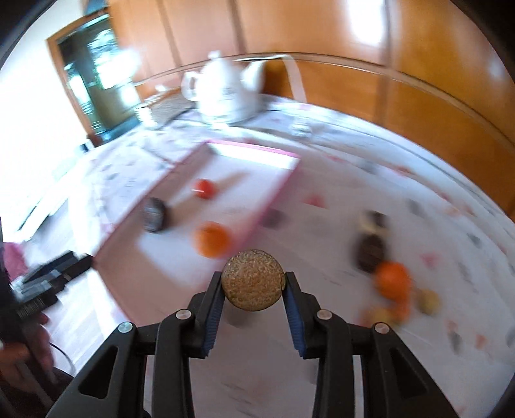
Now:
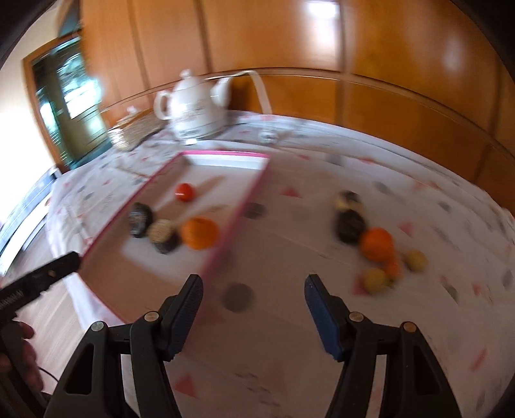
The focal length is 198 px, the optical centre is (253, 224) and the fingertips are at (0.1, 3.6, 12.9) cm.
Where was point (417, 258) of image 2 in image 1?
[430, 298]
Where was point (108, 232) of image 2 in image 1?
[124, 226]
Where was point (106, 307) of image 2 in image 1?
[117, 304]
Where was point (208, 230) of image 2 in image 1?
[221, 237]
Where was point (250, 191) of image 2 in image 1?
[273, 195]
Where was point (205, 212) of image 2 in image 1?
[222, 213]
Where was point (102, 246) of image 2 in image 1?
[118, 238]
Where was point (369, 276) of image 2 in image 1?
[377, 313]
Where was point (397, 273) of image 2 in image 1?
[405, 314]
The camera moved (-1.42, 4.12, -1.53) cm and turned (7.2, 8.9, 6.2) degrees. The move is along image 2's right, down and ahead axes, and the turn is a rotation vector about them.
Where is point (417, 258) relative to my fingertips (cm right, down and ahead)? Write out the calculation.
In image 1: (430, 298)
Lens distortion: too large to triangulate
Depth by eye ≈ 17.1 cm
Right of the camera ≈ 19.3 cm
Down from the camera ≈ 4.0 cm
From the fingertips = (right, down, depth) − fingertips = (19.3, 4.0, 17.1) − (0.1, 3.6, 12.9) = (19.2, 0.4, 4.2) cm
If I closed now, would that point be between the fingertips? no
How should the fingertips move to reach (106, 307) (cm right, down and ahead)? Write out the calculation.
In image 1: (117, 304)
Lens distortion: too large to triangulate
Depth by eye ≈ 14.8 cm
Right of the camera ≈ -15.0 cm
Down from the camera ≈ 8.5 cm
From the fingertips = (right, down, depth) − fingertips = (-15.0, 8.5, 14.8) − (0.1, 3.6, 12.9) = (-15.1, 4.9, 1.9) cm
If I closed now, would that point be between the fingertips? no
